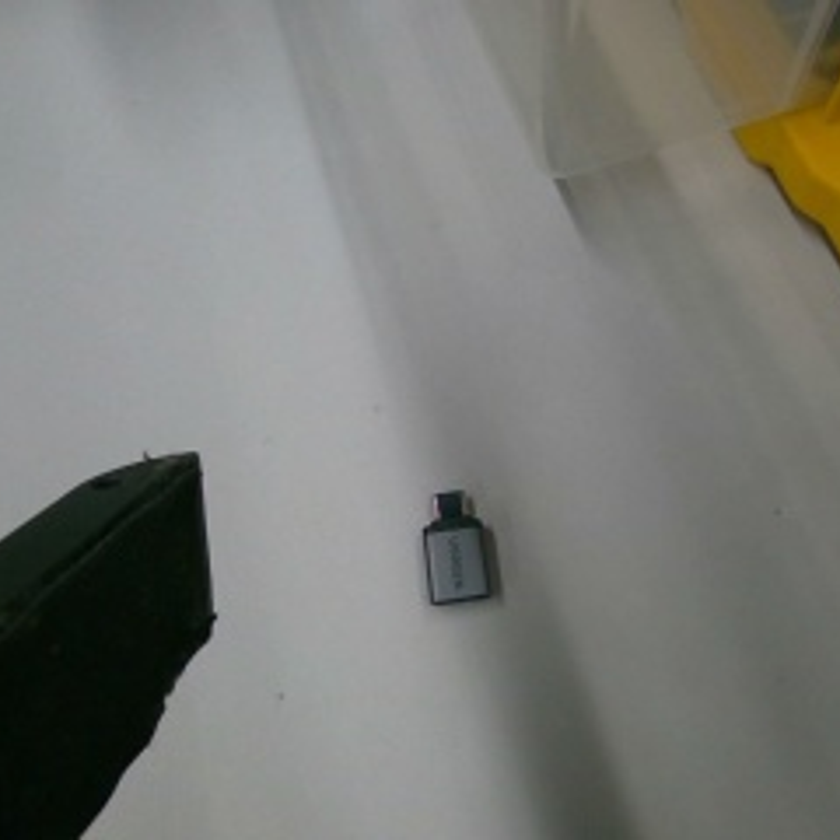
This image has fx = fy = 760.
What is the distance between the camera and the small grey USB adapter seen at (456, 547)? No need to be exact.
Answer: The camera is 18 centimetres from the small grey USB adapter seen at (456, 547).
